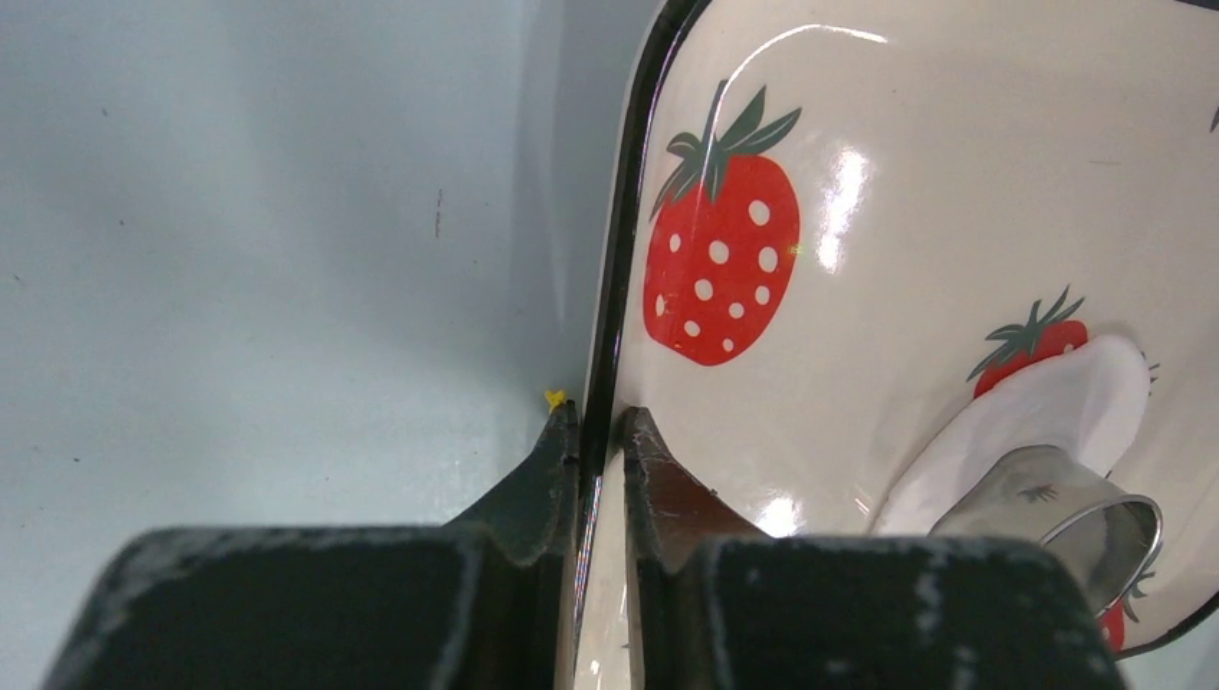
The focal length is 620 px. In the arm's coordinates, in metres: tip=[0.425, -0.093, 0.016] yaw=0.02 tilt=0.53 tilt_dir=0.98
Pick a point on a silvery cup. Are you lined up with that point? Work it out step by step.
Silvery cup: pixel (1071, 503)
Where the gripper would land: (600, 413)
Gap right in the picture ≈ 0.145 m
Gap up in the picture ≈ -0.045 m
Picture right, in the arm's axes = (cos(yaw), sin(yaw)) = (cos(0.02), sin(0.02)) = (1.000, 0.020)
Picture up, in the arm's axes = (-sin(yaw), cos(yaw)) = (-0.020, 1.000)
Move = gap right × picture right + gap up × picture up = 0.145 × (1.000, 0.020) + (-0.045) × (-0.020, 1.000) = (0.146, -0.042) m
Target = tip + move = (0.425, -0.093) + (0.146, -0.042) = (0.571, -0.135) m
Length of the move = √(0.146² + (-0.042)²) = 0.152 m
Lined up (within 0.02 m)? 0.152 ≥ 0.02, so no
